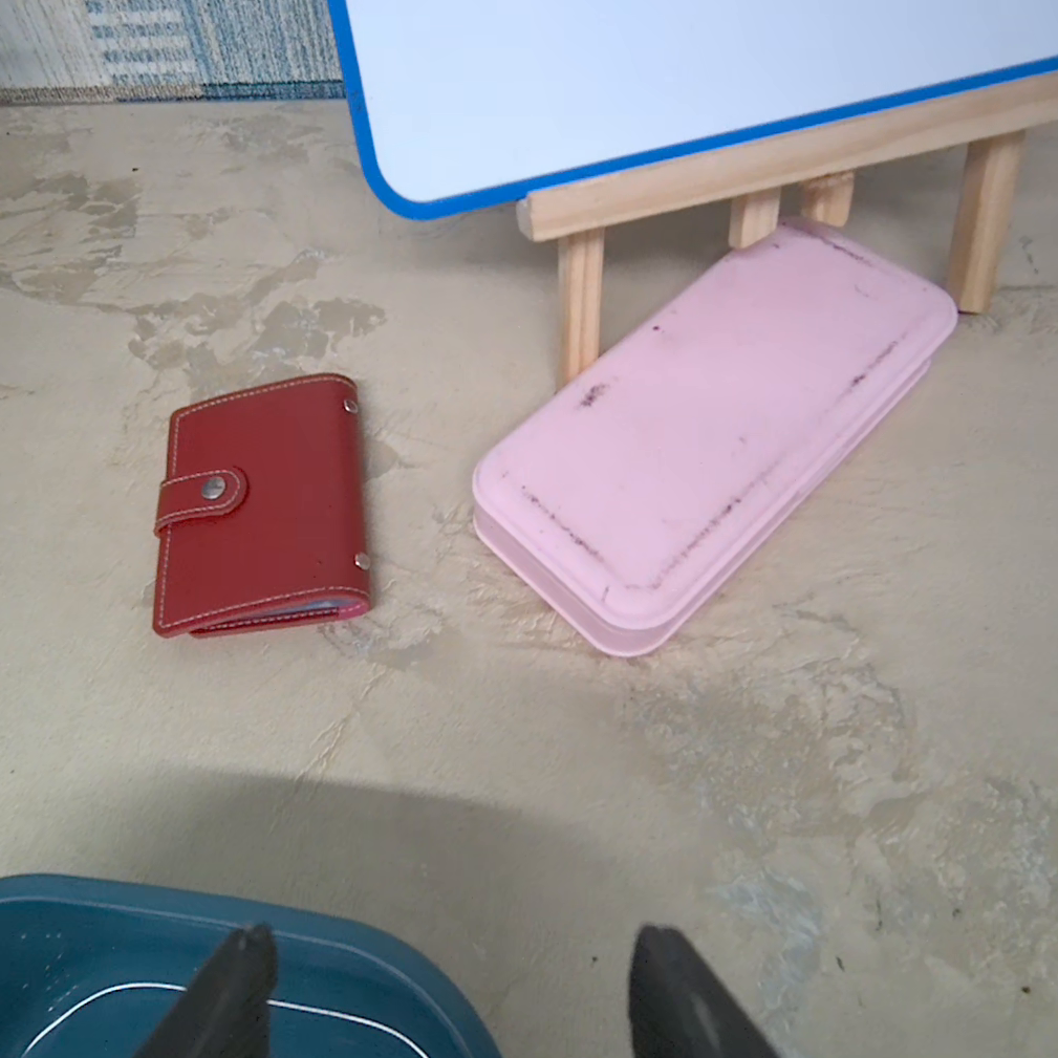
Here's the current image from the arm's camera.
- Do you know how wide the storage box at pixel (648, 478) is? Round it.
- 4 inches
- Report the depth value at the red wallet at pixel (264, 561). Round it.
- 10 inches
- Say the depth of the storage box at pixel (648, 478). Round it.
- 10 inches
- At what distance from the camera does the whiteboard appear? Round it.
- 9 inches
